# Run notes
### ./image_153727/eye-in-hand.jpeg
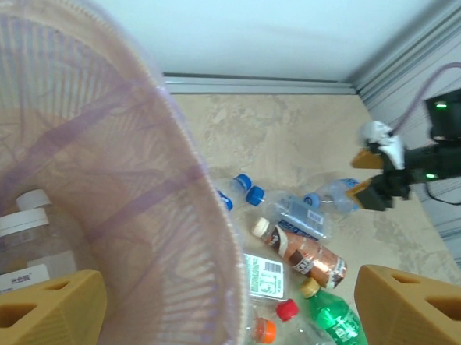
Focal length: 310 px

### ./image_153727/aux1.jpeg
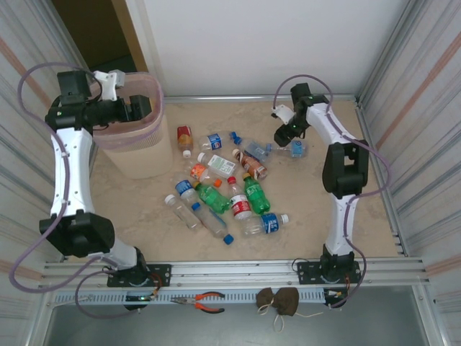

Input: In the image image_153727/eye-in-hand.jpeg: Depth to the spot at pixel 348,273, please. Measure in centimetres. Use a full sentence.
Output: The camera sees the spot at pixel 348,273 at a depth of 58.2 centimeters.
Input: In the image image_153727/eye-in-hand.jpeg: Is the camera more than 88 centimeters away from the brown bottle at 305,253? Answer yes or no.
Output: no
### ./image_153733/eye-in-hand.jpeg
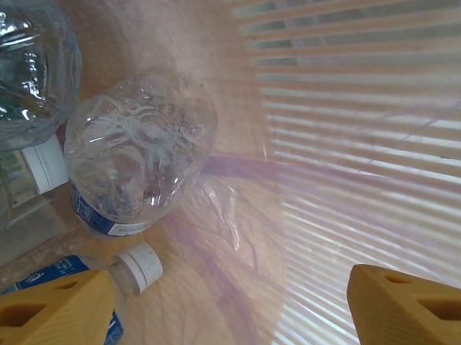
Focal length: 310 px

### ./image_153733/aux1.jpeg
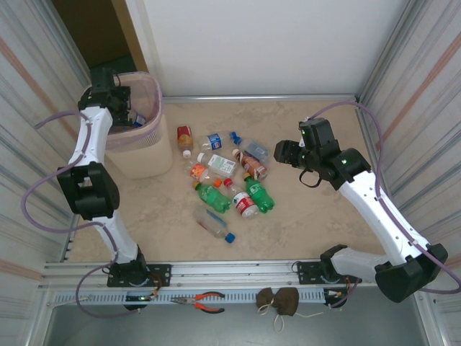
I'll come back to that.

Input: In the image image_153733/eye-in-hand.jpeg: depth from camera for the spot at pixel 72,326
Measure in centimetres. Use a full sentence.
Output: The distance from the camera to the spot at pixel 72,326 comes out to 7.2 centimeters.
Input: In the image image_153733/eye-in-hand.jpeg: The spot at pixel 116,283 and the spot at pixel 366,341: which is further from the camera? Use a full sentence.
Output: As for the spot at pixel 116,283 and the spot at pixel 366,341, the farther away is the spot at pixel 116,283.
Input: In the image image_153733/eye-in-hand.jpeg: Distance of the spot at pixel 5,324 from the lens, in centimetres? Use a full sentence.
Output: The spot at pixel 5,324 is at a depth of 7.0 centimeters.
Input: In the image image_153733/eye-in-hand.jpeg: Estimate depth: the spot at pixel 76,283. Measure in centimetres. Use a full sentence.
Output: By my estimate, the spot at pixel 76,283 is 8.1 centimeters from the camera.
